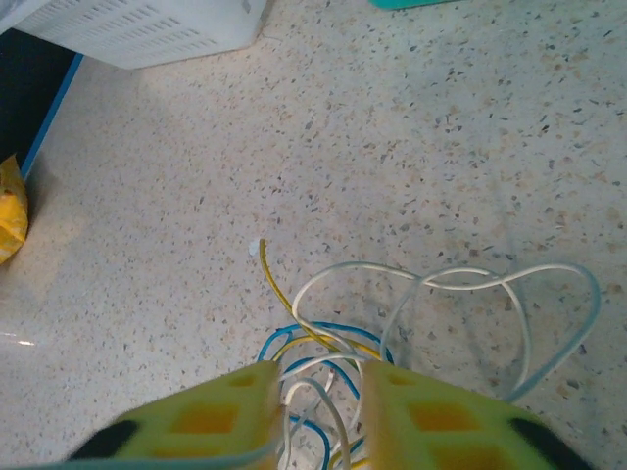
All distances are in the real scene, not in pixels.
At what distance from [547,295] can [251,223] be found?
14.1cm

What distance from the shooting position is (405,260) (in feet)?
0.49

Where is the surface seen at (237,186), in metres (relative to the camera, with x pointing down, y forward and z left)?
(-0.031, 0.224, 0.045)

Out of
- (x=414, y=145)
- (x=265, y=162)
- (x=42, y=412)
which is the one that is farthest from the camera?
(x=42, y=412)

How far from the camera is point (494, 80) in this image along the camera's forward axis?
150mm

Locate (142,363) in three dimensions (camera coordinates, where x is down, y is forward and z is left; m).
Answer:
(0.074, 0.226, 0.102)

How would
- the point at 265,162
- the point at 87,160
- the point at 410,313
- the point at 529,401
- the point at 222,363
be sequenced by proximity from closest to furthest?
the point at 529,401 < the point at 410,313 < the point at 222,363 < the point at 265,162 < the point at 87,160

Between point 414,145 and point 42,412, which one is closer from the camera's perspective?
point 414,145

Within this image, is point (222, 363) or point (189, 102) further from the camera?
point (189, 102)

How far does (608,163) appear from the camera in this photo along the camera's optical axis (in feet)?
0.39

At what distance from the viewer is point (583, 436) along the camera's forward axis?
0.10 meters

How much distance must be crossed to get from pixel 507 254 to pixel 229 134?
183 millimetres

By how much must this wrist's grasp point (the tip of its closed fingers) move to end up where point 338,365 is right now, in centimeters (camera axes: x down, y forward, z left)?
(1.5, 5.8, -0.8)

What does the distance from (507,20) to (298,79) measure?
0.11m

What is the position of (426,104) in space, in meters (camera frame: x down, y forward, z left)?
(-0.058, 0.166, -0.048)

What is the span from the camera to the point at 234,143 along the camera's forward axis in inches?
9.43

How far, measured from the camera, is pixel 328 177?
0.607ft

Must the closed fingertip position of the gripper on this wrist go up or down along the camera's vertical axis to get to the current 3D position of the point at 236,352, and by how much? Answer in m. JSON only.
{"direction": "down", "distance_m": 0.021}

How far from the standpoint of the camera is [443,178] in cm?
15.0

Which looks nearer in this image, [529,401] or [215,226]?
[529,401]

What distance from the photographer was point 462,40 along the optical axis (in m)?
0.17

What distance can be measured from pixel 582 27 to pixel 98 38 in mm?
308

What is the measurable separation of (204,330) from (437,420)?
0.15m

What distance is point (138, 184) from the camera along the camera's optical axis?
0.977 ft

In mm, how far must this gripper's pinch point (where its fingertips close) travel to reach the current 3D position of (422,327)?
58

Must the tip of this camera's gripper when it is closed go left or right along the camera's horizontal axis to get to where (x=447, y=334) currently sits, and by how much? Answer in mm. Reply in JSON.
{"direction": "right", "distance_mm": 44}

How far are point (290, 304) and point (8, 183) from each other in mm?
390
